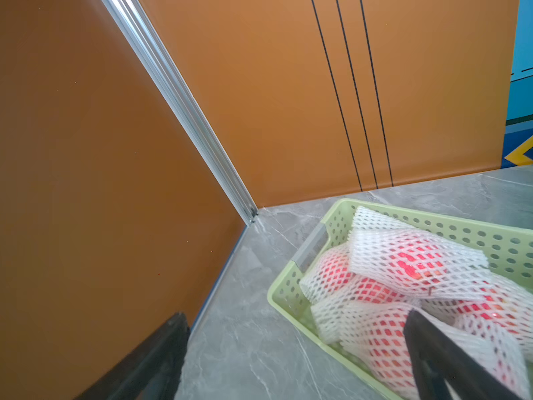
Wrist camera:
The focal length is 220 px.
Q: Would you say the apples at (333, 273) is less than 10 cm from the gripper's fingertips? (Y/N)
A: N
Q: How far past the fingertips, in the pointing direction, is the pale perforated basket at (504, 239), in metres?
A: About 0.151 m
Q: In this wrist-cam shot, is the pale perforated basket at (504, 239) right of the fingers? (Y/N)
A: Y
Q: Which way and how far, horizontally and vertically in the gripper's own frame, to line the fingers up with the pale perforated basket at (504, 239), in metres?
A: 0.244 m right and 0.073 m down
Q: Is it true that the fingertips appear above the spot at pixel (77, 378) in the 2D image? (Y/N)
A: Y
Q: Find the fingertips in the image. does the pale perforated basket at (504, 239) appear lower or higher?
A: Higher
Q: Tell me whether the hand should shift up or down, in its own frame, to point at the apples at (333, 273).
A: Down
